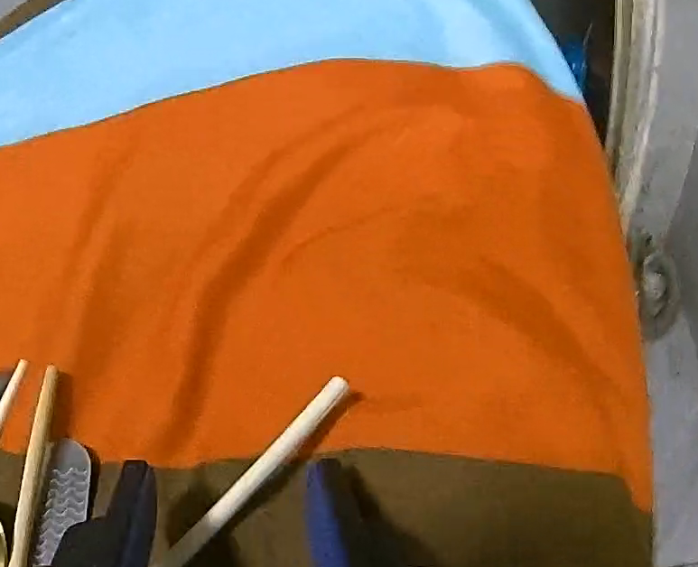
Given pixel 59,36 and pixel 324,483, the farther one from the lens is pixel 59,36.
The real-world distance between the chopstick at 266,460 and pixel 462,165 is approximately 10.8 centimetres.
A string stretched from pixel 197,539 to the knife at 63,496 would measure 4.2 centimetres.
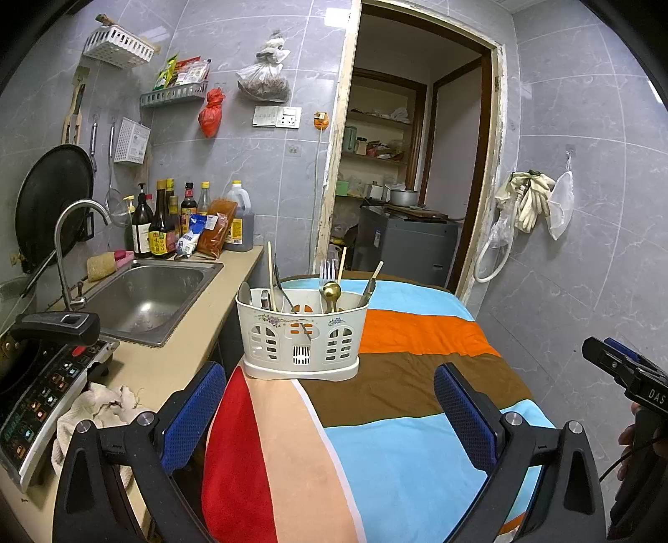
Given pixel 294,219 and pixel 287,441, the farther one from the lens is pixel 294,219.
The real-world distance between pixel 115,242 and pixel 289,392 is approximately 83.1 centimetres.
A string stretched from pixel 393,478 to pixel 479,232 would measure 111.6 centimetres.
